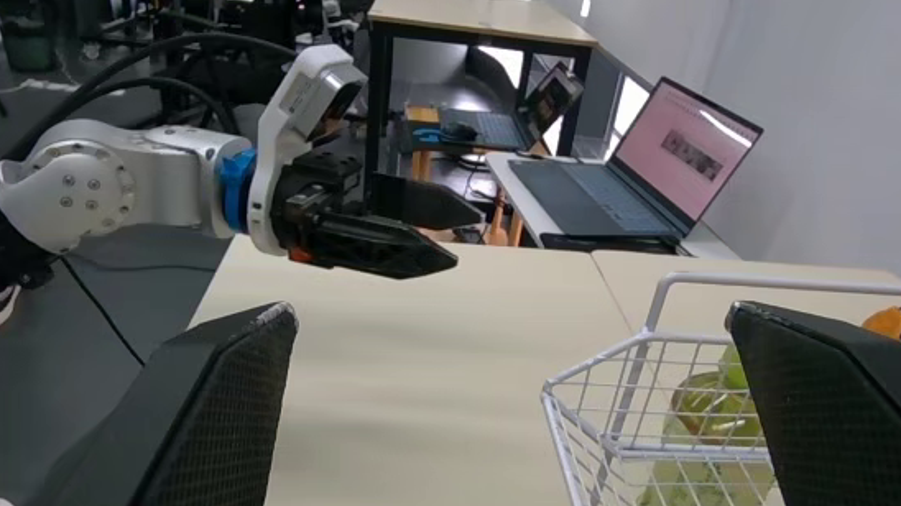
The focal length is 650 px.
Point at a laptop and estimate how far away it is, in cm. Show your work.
Location: (683, 148)
Edges: (556, 221), (742, 120)
Size in the image = sqrt((742 - 556)^2 + (221 - 120)^2) = 212 px
Real size: about 34.3 cm
Depth = focal length * real size / size in the image = 650 * 34.3 / 212 = 105.2 cm
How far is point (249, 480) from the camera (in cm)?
8.1
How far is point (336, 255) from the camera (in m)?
0.340
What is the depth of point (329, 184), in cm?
34.3
